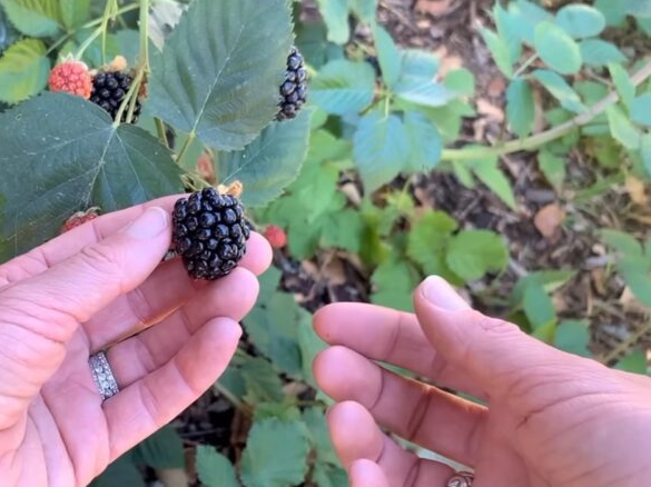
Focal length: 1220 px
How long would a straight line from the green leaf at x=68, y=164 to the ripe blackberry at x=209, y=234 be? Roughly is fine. 5 cm
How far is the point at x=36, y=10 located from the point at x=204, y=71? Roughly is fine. 11 cm
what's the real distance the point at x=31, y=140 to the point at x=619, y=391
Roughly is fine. 19 cm
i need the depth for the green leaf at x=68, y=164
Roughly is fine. 36 cm
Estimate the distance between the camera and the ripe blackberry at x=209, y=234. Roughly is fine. 35 cm
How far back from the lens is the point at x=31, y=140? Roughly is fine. 36 cm
